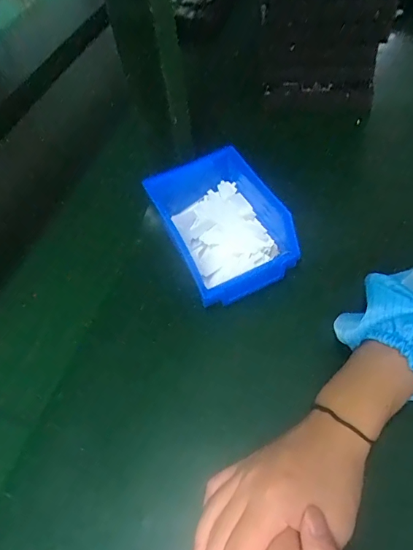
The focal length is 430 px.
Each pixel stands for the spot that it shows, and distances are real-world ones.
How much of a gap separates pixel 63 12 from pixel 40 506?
3.881 feet

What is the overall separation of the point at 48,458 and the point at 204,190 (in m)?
0.306

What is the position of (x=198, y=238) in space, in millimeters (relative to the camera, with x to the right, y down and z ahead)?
(-9, -38, 446)

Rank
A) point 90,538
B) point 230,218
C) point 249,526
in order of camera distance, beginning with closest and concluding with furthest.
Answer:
point 249,526
point 90,538
point 230,218

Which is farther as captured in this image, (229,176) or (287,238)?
(229,176)

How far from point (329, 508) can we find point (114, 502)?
16.4 centimetres

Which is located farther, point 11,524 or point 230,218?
point 230,218

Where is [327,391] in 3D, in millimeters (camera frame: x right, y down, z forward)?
(93, 90, 335)

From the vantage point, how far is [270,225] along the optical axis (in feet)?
1.435

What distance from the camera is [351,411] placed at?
31.4 centimetres

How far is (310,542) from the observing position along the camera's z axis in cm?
26.3

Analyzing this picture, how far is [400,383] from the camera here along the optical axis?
317 millimetres

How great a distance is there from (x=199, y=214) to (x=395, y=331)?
230 mm

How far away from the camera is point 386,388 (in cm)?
31.7

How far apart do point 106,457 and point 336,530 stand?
186 millimetres

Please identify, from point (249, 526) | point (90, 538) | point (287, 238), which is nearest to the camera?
point (249, 526)

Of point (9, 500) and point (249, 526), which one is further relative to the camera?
point (9, 500)

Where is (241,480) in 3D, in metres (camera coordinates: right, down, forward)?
(0.025, 0.143, 0.303)

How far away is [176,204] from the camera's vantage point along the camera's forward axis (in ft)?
1.578

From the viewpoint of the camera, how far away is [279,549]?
0.268m

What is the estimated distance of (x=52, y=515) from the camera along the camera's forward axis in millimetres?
338

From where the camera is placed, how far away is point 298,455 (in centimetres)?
29.9

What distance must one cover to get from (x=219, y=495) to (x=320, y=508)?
0.235ft
